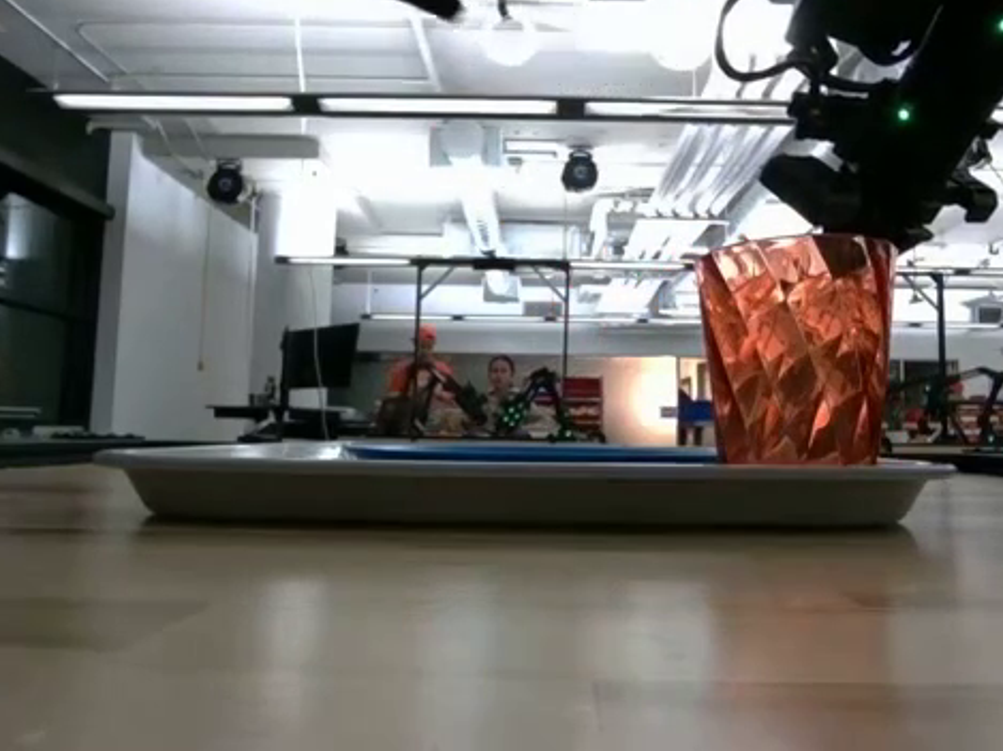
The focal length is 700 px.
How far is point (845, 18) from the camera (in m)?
0.389
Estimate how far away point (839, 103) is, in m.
0.445
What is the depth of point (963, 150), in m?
0.413
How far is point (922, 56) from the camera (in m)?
0.401
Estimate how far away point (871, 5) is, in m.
0.380
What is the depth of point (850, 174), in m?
0.413
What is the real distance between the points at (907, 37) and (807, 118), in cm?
7.2
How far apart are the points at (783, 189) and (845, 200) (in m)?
0.036
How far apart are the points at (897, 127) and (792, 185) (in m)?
0.075
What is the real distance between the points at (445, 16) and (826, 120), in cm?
25.1
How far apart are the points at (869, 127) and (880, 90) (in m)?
0.022
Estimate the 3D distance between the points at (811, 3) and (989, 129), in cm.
13.1
